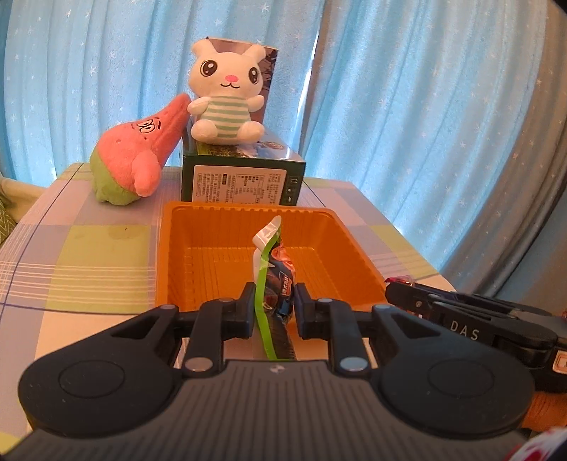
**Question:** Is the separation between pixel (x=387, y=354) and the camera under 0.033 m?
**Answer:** No

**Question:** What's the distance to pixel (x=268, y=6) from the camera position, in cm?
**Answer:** Close to 53.0 cm.

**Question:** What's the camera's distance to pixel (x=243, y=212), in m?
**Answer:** Roughly 0.393 m.

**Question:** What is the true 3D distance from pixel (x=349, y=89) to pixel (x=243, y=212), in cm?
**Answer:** Straight line: 54.7 cm.

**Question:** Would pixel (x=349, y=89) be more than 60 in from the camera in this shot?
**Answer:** No

